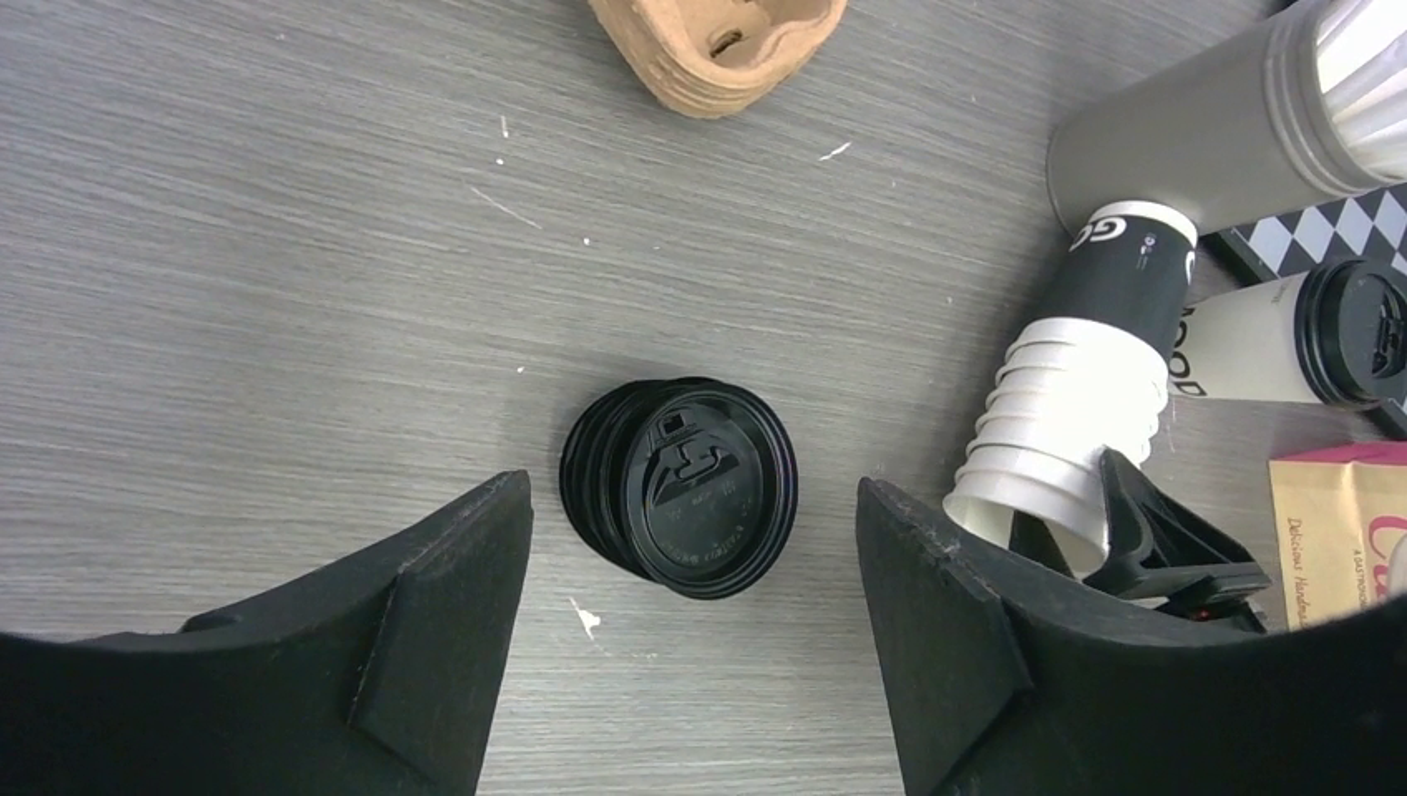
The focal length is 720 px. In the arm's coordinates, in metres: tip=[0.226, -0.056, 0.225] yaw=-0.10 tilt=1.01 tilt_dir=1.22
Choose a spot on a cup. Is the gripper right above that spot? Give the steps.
Cup: pixel (1296, 340)
Going straight down, the gripper lands at: (536, 475)
Offset right in the picture ≈ 0.402 m
Offset up in the picture ≈ 0.072 m
Picture right, in the arm's axes = (cos(yaw), sin(yaw)) = (cos(-0.10), sin(-0.10)) = (0.995, -0.100)
Picture up, in the arm's axes = (-sin(yaw), cos(yaw)) = (0.100, 0.995)
Move = offset right × picture right + offset up × picture up = 0.402 × (0.995, -0.100) + 0.072 × (0.100, 0.995) = (0.407, 0.031) m
Goal = tip + move = (0.226, -0.056) + (0.407, 0.031) = (0.633, -0.025) m
Distance to move = √(0.407² + 0.031²) = 0.408 m
Lined up (within 0.02 m)? 0.408 ≥ 0.02, so no
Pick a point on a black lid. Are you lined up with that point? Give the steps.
Black lid: pixel (1351, 307)
Going straight down, the gripper lands at: (536, 475)
Offset right in the picture ≈ 0.420 m
Offset up in the picture ≈ 0.089 m
Picture right, in the arm's axes = (cos(yaw), sin(yaw)) = (cos(-0.10), sin(-0.10)) = (0.995, -0.100)
Picture up, in the arm's axes = (-sin(yaw), cos(yaw)) = (0.100, 0.995)
Move = offset right × picture right + offset up × picture up = 0.420 × (0.995, -0.100) + 0.089 × (0.100, 0.995) = (0.427, 0.047) m
Goal = tip + move = (0.226, -0.056) + (0.427, 0.047) = (0.653, -0.009) m
Distance to move = √(0.427² + 0.047²) = 0.430 m
Lined up (within 0.02 m)? 0.430 ≥ 0.02, so no
